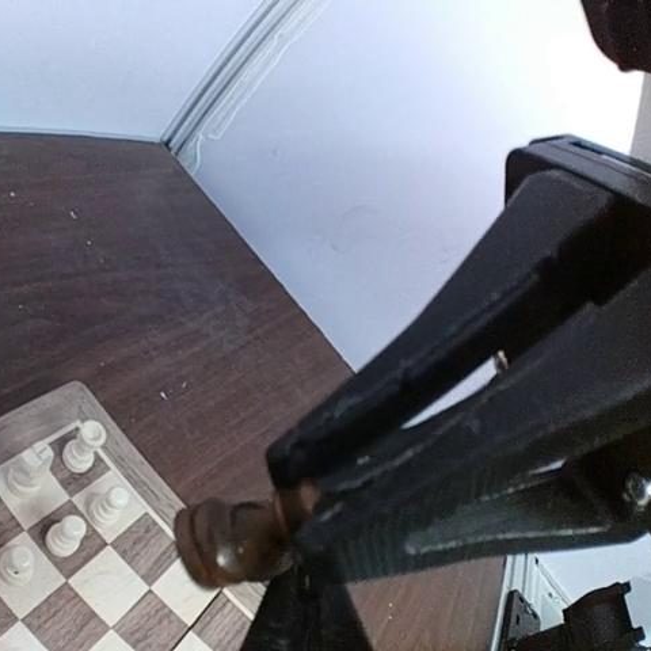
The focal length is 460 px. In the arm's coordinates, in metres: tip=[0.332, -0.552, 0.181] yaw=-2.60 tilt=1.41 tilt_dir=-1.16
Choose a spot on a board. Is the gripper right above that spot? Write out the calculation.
Board: at (122, 596)
Spot straight below the gripper: (307, 575)
Error right in the picture ≈ 0.001 m
Error up in the picture ≈ 0.031 m, after correcting for the viewing angle (in raw pixels, the point is below the landing spot)
Picture right, in the arm's axes = (cos(yaw), sin(yaw)) = (cos(-2.60), sin(-2.60)) = (-0.857, -0.516)
Picture up, in the arm's axes = (-sin(yaw), cos(yaw)) = (0.516, -0.857)
Move = error right · picture right + error up · picture up = 0.001 · (-0.857, -0.516) + 0.031 · (0.516, -0.857) = (0.015, -0.027) m
New position = tip + move = (0.332, -0.552) + (0.015, -0.027) = (0.347, -0.579) m
Distance to move = √(0.015² + (-0.027)²) = 0.031 m
Lined up (within 0.02 m)? 0.031 ≥ 0.02, so no
